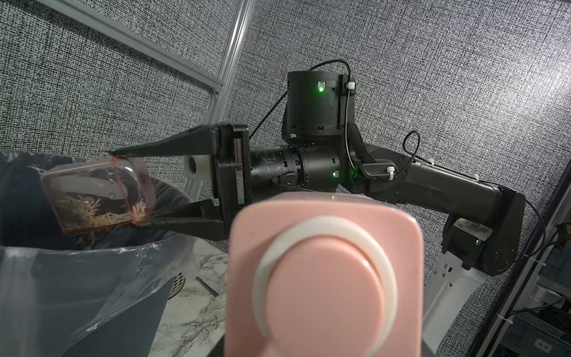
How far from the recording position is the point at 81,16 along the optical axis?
49.8 centimetres

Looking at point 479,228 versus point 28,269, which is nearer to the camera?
point 28,269

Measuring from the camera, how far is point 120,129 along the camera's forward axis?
666 millimetres

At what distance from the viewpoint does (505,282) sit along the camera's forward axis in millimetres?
588

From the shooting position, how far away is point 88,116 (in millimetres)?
600

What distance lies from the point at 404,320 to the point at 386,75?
734mm

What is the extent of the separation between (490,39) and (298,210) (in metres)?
0.797

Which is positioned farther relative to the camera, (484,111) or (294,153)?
(484,111)

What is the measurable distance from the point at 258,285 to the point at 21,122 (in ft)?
2.150

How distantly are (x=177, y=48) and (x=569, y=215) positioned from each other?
102.8cm

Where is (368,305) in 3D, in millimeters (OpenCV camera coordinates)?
(21, 29, 59)

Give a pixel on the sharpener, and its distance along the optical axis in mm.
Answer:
[324,291], 61 mm

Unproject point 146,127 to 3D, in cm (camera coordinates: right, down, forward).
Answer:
(-35.5, -12.3, 71.9)

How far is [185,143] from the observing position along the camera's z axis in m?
0.223

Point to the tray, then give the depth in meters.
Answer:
(96, 196), 0.207 meters

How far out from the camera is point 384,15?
2.235ft

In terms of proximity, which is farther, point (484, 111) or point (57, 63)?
point (484, 111)

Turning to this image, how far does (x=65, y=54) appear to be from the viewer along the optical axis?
533 millimetres

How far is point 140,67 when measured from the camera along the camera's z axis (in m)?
0.651
